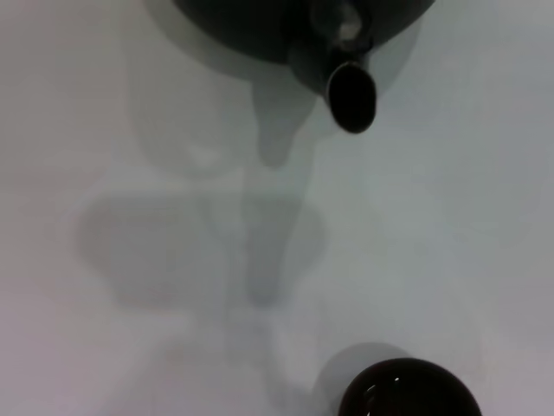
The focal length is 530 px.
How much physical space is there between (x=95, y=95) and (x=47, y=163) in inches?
1.40

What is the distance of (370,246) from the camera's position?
211 millimetres

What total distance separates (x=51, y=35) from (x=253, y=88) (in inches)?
3.69

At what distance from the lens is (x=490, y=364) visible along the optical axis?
200 mm

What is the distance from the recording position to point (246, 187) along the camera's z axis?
218 millimetres

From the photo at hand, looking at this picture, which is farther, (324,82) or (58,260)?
(58,260)

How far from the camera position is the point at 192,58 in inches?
9.01

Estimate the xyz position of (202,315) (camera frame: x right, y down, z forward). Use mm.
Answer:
(-28, 42, 211)

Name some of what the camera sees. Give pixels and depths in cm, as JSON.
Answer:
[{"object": "spout", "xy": [351, 91], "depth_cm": 14.1}, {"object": "teacup", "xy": [407, 393], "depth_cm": 19.3}]

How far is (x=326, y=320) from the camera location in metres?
0.207

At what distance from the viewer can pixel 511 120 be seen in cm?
21.4

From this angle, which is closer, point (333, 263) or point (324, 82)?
point (324, 82)

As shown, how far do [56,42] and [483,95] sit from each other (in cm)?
18.4

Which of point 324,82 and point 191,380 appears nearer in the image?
point 324,82

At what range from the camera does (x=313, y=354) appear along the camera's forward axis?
0.675 ft

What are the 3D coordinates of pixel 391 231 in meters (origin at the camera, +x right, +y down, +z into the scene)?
(0.048, 0.009, 0.211)

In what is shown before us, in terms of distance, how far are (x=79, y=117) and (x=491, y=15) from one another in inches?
7.05

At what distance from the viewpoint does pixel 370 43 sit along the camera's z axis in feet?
0.461
